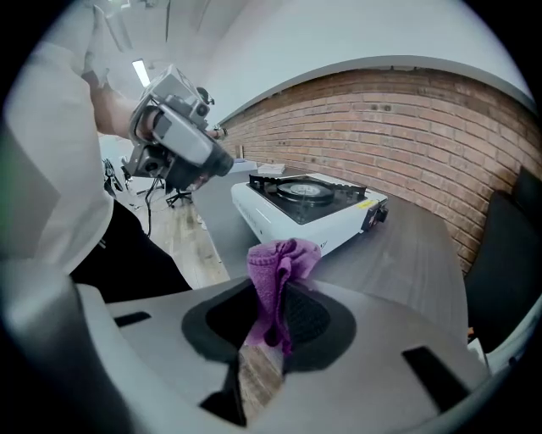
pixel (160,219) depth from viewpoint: 179.2cm.
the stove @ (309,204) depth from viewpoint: 21.5cm.
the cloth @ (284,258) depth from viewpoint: 9.9cm.
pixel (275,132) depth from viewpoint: 112.0cm.
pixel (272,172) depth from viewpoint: 85.5cm.
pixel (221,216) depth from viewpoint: 34.9cm.
